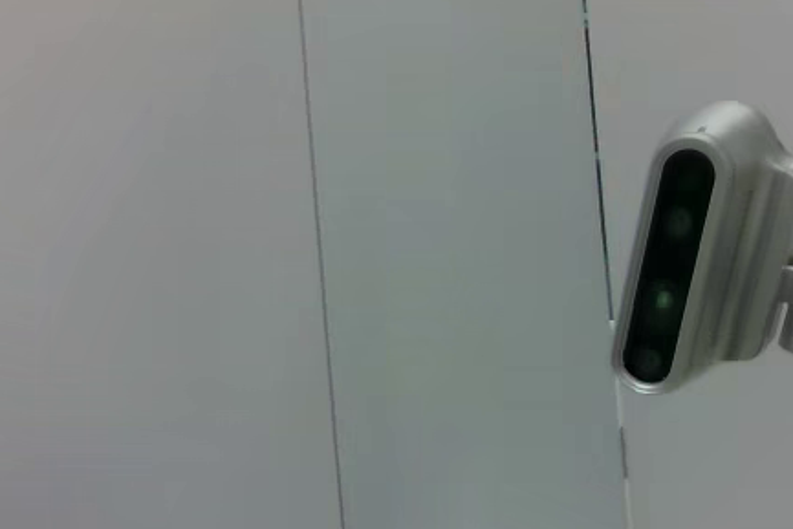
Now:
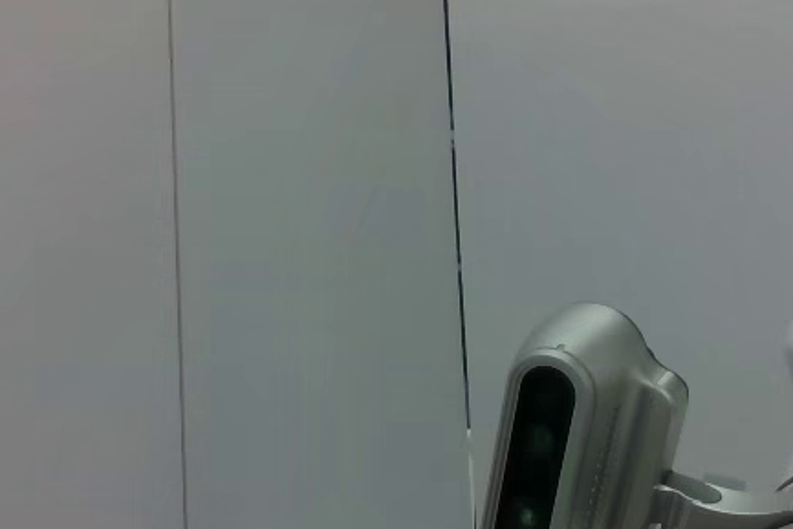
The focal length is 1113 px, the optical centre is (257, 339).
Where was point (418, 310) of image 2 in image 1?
[561, 185]
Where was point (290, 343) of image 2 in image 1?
[432, 223]
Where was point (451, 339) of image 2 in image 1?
[596, 214]
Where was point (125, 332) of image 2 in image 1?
[274, 218]
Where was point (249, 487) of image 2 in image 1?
[400, 363]
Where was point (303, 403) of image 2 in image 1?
[447, 282]
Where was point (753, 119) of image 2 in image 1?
out of view
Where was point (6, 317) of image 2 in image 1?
[165, 209]
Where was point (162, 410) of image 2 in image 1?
[312, 292]
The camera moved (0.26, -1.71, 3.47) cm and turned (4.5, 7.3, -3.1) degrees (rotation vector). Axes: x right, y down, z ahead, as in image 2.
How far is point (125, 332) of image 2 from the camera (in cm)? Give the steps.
Match in image 1: (274, 218)
Lens distortion: small
Corrected for the turn = (274, 218) rotated by (-4.5, -7.3, 3.1) degrees = (136, 303)
Disparity in y = 303 − 332 = -29 px
Pixels from centre = 303 − 339 = -36 px
Depth = (focal length × move down − pixels from centre × move ahead) ÷ disparity = (1113 × (-1.71) − (-36) × 3.47) ÷ (-29) = (-1903.23 − (-124.92)) ÷ (-29) = -1778.31 ÷ (-29) = 61.3 cm
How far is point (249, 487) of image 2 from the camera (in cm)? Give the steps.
Match in image 1: (400, 363)
Lens distortion: small
Corrected for the turn = (400, 363) rotated by (-4.5, -7.3, 3.1) degrees = (254, 454)
Disparity in y = 454 − 487 = -33 px
Pixels from centre = 454 − 339 = 115 px
Depth = (focal length × move down − pixels from centre × move ahead) ÷ disparity = (1113 × (-1.71) − 115 × 3.47) ÷ (-33) = (-1903.23 − 399.05) ÷ (-33) = -2302.28 ÷ (-33) = 69.8 cm
